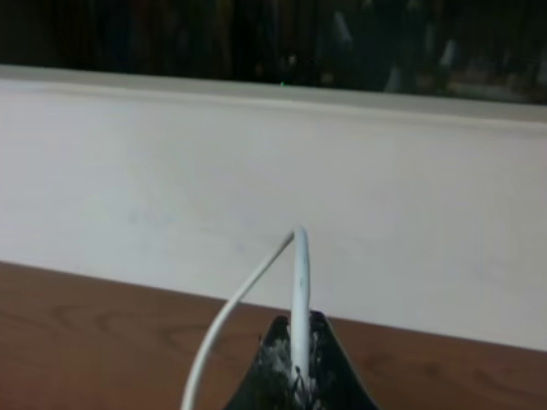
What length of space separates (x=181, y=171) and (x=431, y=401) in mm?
503

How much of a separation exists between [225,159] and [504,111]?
403mm

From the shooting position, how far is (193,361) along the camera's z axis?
2.113 feet

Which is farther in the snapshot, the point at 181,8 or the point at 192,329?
the point at 192,329

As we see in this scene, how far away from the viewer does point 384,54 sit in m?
0.616

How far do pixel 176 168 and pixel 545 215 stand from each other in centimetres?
54.9

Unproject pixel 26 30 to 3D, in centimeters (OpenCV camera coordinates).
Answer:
(-42.2, -29.9, 72.8)

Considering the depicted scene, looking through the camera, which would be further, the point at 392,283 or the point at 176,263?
the point at 176,263

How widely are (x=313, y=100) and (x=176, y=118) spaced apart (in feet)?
0.684

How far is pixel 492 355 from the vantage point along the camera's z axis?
2.141ft

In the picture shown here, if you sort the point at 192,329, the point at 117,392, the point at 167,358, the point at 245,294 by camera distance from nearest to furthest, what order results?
the point at 117,392 < the point at 167,358 < the point at 192,329 < the point at 245,294

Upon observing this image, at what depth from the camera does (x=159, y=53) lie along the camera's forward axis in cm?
69.2

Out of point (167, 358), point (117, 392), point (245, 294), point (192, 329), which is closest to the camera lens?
point (117, 392)

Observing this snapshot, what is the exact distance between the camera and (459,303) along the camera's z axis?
0.662 meters

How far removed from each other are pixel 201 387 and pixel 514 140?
54.9 centimetres

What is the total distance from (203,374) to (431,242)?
393mm

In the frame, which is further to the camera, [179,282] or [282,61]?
[179,282]

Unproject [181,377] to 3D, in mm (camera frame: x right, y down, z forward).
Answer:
(-133, 251, 617)

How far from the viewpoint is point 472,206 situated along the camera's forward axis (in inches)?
23.22

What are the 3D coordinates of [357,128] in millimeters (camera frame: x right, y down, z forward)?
(118, -107, 582)

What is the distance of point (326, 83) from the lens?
0.653 meters

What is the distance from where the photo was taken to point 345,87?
64.9 centimetres

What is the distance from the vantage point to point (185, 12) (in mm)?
654
